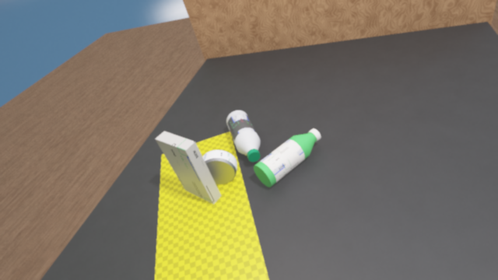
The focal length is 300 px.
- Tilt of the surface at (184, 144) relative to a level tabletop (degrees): 1 degree
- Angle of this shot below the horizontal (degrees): 38 degrees
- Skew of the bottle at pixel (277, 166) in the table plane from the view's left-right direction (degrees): 38 degrees
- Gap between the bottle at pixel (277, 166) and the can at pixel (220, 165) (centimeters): 4 cm
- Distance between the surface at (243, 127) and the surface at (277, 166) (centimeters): 16 cm
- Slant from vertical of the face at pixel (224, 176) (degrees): 0 degrees
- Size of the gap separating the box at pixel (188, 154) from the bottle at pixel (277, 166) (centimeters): 9 cm
